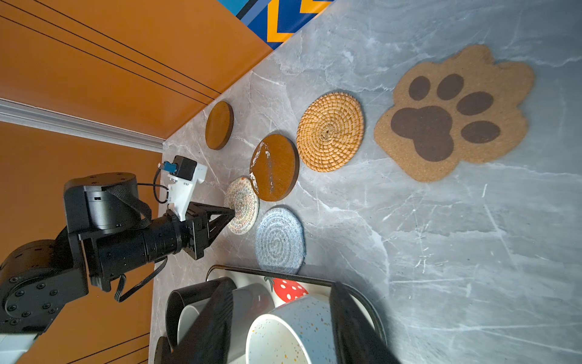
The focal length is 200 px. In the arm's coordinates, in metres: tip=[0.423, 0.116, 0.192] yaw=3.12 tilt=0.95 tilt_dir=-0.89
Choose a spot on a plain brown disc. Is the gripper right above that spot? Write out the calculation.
Plain brown disc: pixel (273, 170)
Where the gripper would land: (390, 251)
Offset right in the image ~ -0.166 m
Offset up in the image ~ 0.111 m
Image right, in the arm's axes = (cos(yaw), sin(yaw)) = (cos(3.12), sin(3.12)) = (-1.000, 0.022)
Image up, in the arm's axes = (-sin(yaw), cos(yaw)) = (-0.022, -1.000)
Move = offset right * image right + offset up * image up = -0.166 * (-1.000, 0.022) + 0.111 * (-0.022, -1.000) = (0.164, -0.115) m
Goal = tip + move = (0.423, 0.116) + (0.164, -0.115) = (0.587, 0.001) m
Length of the move = sqrt(0.164**2 + (-0.115)**2) = 0.200 m
Lined up (within 0.02 m)? 0.200 >= 0.02, so no
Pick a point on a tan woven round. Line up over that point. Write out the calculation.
Tan woven round: pixel (330, 130)
Where the gripper would land: (390, 251)
Offset right in the image ~ -0.061 m
Offset up in the image ~ 0.148 m
Image right, in the arm's axes = (cos(yaw), sin(yaw)) = (cos(3.12), sin(3.12)) = (-1.000, 0.022)
Image up, in the arm's axes = (-sin(yaw), cos(yaw)) = (-0.022, -1.000)
Move = offset right * image right + offset up * image up = -0.061 * (-1.000, 0.022) + 0.148 * (-0.022, -1.000) = (0.058, -0.149) m
Goal = tip + move = (0.423, 0.116) + (0.058, -0.149) = (0.481, -0.033) m
Length of the move = sqrt(0.058**2 + (-0.149)**2) = 0.160 m
Lined up to begin with (within 0.02 m)? 0.160 >= 0.02, so no
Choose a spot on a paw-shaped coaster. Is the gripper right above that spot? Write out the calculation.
Paw-shaped coaster: pixel (455, 118)
Where the gripper would land: (390, 251)
Offset right in the image ~ 0.072 m
Offset up in the image ~ 0.122 m
Image right, in the arm's axes = (cos(yaw), sin(yaw)) = (cos(3.12), sin(3.12)) = (-1.000, 0.022)
Image up, in the arm's axes = (-sin(yaw), cos(yaw)) = (-0.022, -1.000)
Move = offset right * image right + offset up * image up = 0.072 * (-1.000, 0.022) + 0.122 * (-0.022, -1.000) = (-0.075, -0.120) m
Goal = tip + move = (0.423, 0.116) + (-0.075, -0.120) = (0.348, -0.004) m
Length of the move = sqrt((-0.075)**2 + (-0.120)**2) = 0.142 m
Lined up (within 0.02 m)? 0.142 >= 0.02, so no
